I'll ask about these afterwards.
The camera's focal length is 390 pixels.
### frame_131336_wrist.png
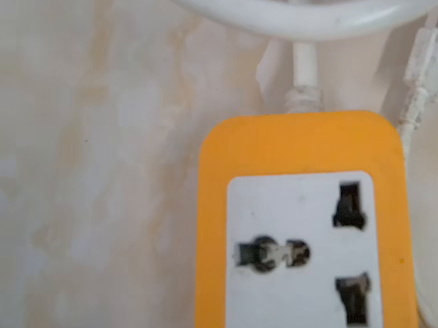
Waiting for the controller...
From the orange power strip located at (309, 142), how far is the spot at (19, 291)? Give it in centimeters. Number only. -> 10.5
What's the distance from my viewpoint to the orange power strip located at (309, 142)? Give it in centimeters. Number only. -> 8.9
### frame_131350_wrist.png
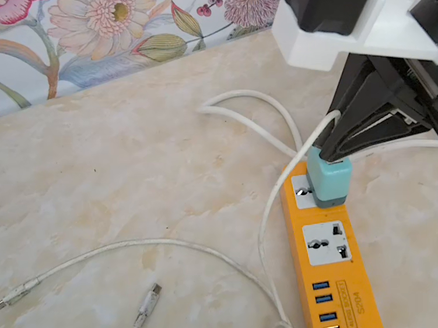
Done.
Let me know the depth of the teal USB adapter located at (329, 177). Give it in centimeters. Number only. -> 29.6
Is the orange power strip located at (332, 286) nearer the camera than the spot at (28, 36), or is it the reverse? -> orange power strip located at (332, 286)
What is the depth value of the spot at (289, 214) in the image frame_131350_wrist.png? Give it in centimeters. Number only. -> 32.5
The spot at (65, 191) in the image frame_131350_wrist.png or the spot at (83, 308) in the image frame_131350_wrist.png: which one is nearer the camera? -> spot at (83, 308) in the image frame_131350_wrist.png
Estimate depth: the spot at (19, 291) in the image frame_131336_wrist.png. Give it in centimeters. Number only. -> 13.9
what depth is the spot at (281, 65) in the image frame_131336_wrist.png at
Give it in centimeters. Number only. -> 12.9
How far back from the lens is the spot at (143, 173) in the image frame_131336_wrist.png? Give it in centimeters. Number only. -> 13.5
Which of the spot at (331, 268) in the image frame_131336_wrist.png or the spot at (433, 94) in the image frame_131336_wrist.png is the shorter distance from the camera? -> spot at (331, 268) in the image frame_131336_wrist.png
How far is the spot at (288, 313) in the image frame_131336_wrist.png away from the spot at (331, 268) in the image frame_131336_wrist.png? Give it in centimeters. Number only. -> 1.3
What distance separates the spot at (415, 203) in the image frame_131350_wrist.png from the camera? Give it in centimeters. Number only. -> 34.4
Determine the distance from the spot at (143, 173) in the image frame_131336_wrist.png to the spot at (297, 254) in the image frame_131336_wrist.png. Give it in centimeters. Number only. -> 6.6
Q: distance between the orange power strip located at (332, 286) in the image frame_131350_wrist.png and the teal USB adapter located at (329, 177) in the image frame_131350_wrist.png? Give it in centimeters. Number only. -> 7.7
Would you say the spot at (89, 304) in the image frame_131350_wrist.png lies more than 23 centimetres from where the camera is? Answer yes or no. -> Yes
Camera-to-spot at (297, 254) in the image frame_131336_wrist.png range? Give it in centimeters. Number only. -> 8.5
